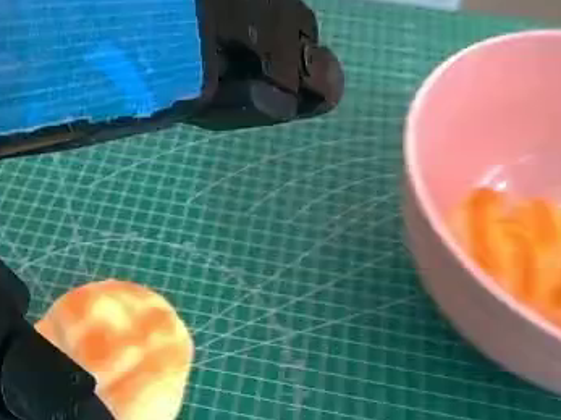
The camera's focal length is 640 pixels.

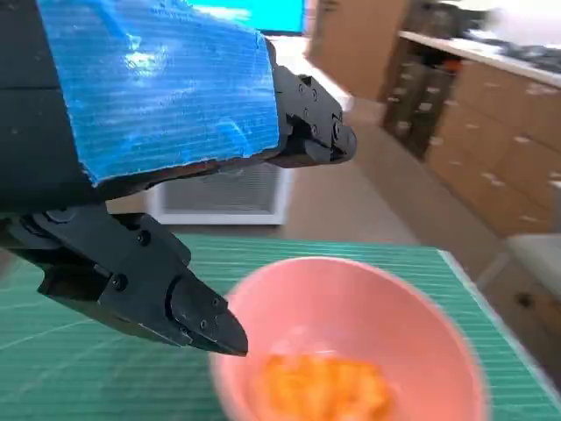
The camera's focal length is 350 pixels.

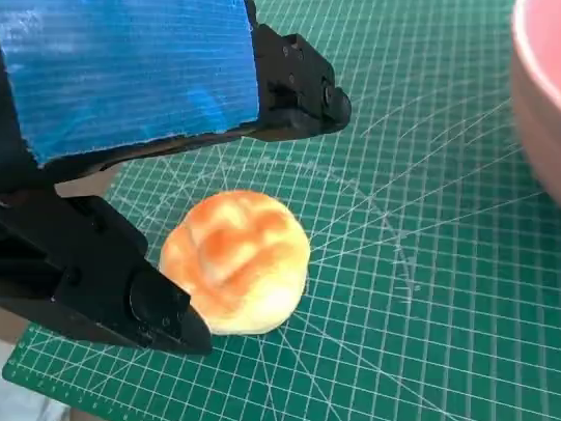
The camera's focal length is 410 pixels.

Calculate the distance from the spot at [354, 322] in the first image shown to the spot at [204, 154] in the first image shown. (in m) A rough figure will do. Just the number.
0.14
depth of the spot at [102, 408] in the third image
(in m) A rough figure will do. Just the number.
0.21
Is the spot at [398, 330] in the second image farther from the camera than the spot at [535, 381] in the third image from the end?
Yep
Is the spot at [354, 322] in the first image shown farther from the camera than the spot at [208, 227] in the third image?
Yep
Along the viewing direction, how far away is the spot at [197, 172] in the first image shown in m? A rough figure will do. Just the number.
0.39
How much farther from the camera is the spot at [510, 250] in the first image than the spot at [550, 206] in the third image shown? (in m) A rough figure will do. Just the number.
0.07
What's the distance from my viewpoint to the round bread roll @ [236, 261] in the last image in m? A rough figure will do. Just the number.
0.19
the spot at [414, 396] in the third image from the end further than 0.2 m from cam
Yep
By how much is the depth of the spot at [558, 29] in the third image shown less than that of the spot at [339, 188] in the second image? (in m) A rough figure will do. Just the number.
2.02
